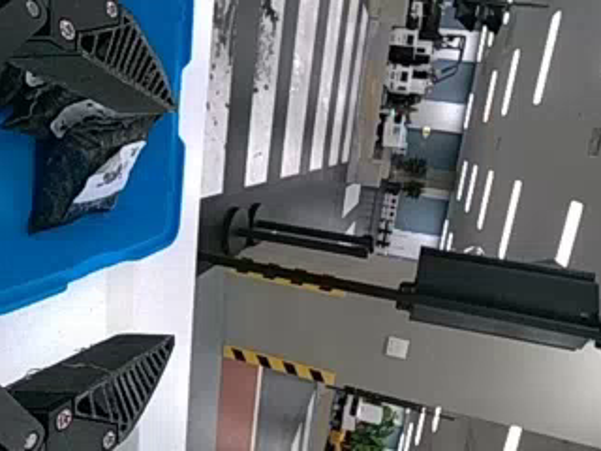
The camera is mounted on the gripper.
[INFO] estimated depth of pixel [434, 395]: 2.47 m
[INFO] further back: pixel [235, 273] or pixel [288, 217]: pixel [288, 217]
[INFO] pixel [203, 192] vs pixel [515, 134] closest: pixel [203, 192]
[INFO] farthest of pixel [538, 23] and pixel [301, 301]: pixel [538, 23]
